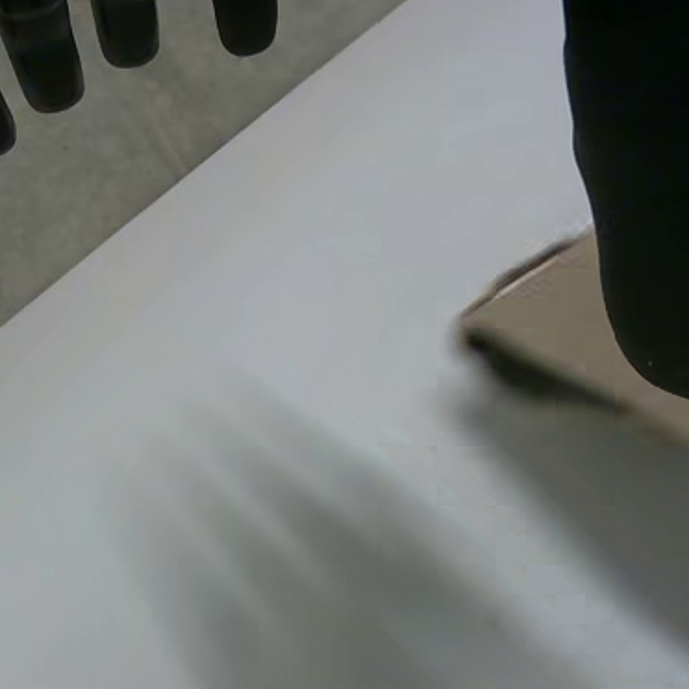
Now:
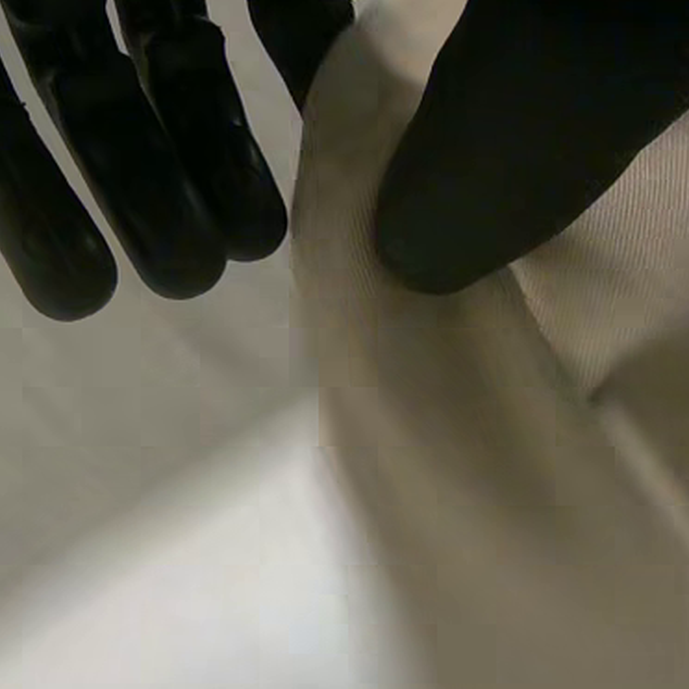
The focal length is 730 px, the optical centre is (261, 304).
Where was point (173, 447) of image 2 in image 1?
[147, 173]
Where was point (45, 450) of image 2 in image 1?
[40, 185]
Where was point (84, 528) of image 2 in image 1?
[83, 246]
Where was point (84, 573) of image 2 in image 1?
[91, 277]
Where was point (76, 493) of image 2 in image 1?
[72, 218]
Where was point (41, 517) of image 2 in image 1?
[46, 240]
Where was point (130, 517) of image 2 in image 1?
[120, 233]
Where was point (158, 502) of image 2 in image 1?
[141, 219]
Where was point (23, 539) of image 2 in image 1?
[35, 259]
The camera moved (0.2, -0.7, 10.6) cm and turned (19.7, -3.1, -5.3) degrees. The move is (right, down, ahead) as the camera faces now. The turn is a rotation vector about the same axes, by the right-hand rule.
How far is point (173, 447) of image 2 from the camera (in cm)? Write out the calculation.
In image 1: (147, 173)
Lens distortion: small
With the camera's turn undone = (147, 173) rotated by (-19.7, 3.1, 5.3) degrees = (189, 418)
Parallax in y = 418 − 447 = -29 px
Pixels from centre = 418 − 304 = 114 px
Depth = (focal length × move down − pixels from centre × move ahead) ÷ parallax = (730 × (-0.7) − 114 × 10.6) ÷ (-29) = (-511 − 1208.4) ÷ (-29) = -1719.4 ÷ (-29) = 59.3 cm
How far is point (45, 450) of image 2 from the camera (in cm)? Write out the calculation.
In image 1: (40, 185)
Lens distortion: small
With the camera's turn undone = (40, 185) rotated by (-19.7, 3.1, 5.3) degrees = (83, 420)
Parallax in x = 83 − 45 = 38 px
Pixels from centre = 83 − 261 = -178 px
Depth = (focal length × move right − pixels from centre × move ahead) ÷ parallax = (730 × 0.2 − (-178) × 10.6) ÷ 38 = (146 − (-1886.8)) ÷ 38 = 2032.8 ÷ 38 = 53.5 cm
